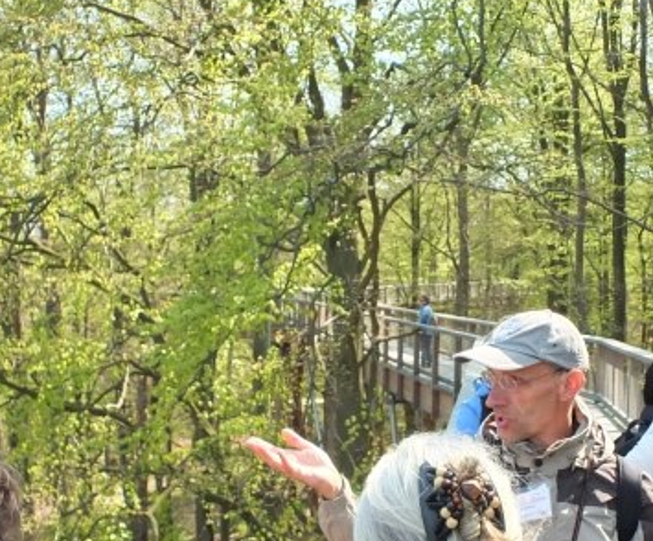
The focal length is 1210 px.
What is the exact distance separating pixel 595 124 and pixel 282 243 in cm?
1655

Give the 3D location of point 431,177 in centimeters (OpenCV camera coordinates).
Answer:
(100, -88, 1146)

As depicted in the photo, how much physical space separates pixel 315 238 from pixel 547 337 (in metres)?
7.87

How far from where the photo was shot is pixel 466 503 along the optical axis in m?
1.84

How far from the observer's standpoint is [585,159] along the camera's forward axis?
86.2 ft

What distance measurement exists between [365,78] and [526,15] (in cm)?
257

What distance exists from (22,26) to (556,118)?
14.9 m

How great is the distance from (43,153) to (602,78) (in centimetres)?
1600

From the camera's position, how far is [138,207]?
12.0m

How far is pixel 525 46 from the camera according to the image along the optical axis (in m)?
15.3

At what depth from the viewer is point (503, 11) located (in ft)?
39.9

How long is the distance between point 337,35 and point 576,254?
16.1 metres

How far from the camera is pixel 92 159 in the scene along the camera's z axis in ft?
36.4

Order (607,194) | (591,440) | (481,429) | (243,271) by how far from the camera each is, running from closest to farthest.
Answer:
(591,440) → (481,429) → (243,271) → (607,194)

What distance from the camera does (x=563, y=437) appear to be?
3043 mm

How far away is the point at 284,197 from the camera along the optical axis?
34.8ft

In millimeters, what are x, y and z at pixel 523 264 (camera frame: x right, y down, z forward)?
(5026, -166, 30602)

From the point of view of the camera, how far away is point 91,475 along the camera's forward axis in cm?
1227

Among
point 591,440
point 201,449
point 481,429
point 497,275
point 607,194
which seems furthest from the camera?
point 497,275

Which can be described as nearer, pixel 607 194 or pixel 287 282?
pixel 287 282

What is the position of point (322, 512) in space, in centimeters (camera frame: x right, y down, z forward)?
(-1, 54, 271)

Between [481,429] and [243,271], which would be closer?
[481,429]
